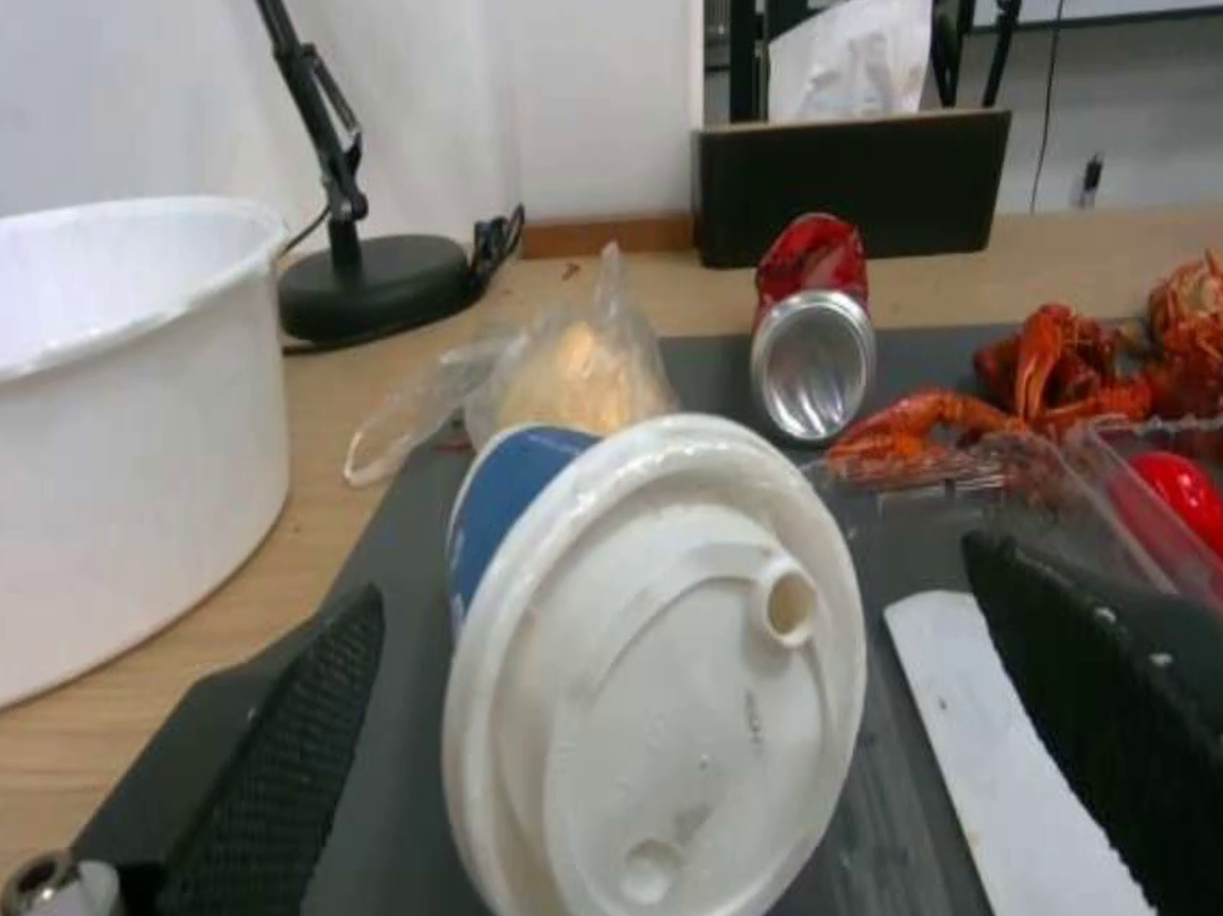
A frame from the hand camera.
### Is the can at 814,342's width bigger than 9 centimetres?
nope

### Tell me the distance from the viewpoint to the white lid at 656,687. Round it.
12 centimetres or so.

